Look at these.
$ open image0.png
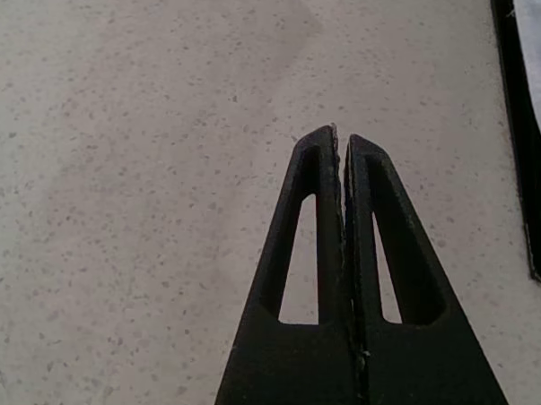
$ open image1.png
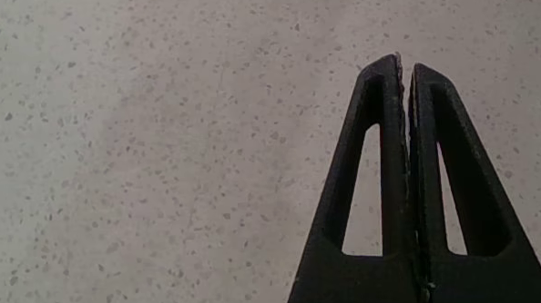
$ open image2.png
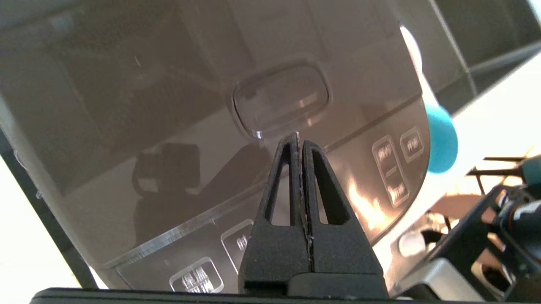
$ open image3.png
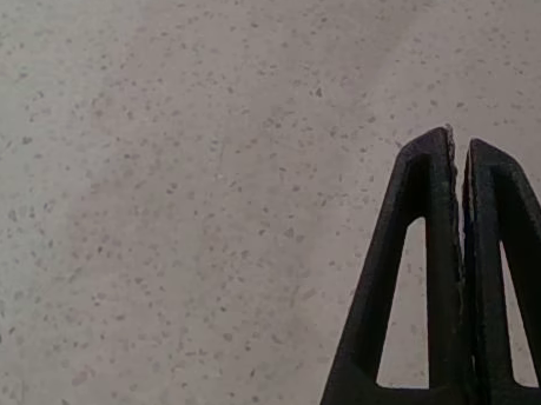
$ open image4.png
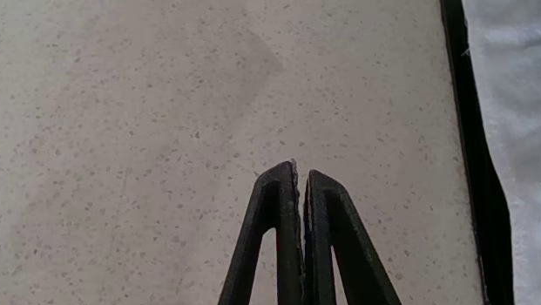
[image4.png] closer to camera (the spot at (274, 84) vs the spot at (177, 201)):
the spot at (177, 201)
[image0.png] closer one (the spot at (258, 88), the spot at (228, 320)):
the spot at (228, 320)
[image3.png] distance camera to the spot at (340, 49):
391 mm
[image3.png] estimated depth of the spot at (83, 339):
324 mm
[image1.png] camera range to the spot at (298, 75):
356 mm
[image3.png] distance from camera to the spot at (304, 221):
340 mm
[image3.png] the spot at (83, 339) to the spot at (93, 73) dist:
142 mm
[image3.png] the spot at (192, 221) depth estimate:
346 mm
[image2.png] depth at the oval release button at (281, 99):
176 mm
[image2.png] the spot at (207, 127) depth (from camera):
151 mm
